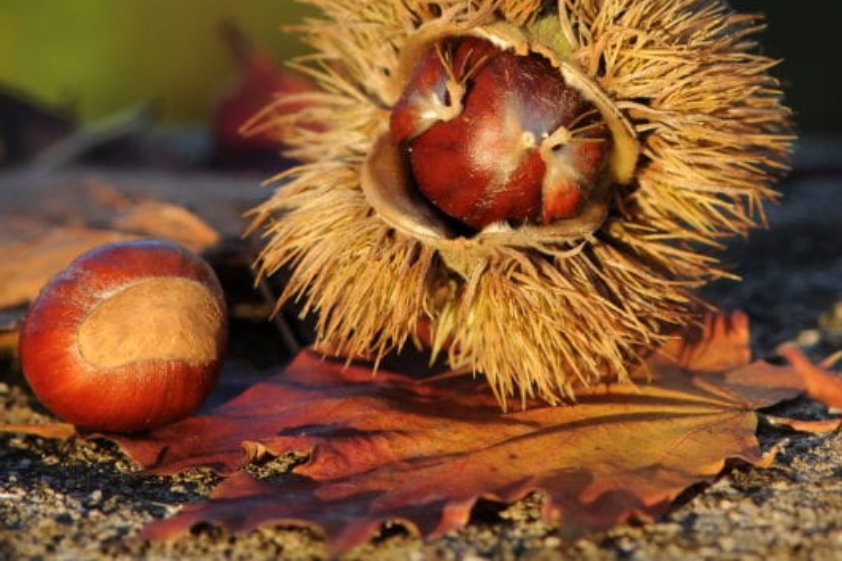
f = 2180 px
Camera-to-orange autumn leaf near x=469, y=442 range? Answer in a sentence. I'd estimate 280 millimeters.
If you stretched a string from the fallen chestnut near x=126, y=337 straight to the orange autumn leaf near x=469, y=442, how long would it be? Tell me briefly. Straight line: 47 millimeters.
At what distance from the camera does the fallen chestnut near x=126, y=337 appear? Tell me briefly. Approximately 287 millimeters.
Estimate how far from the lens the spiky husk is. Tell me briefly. Roughly 290 millimeters.
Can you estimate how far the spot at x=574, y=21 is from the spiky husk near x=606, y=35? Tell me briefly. Somewhere around 6 millimeters.
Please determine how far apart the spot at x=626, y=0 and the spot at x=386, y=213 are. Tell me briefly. Straight line: 43 millimeters.
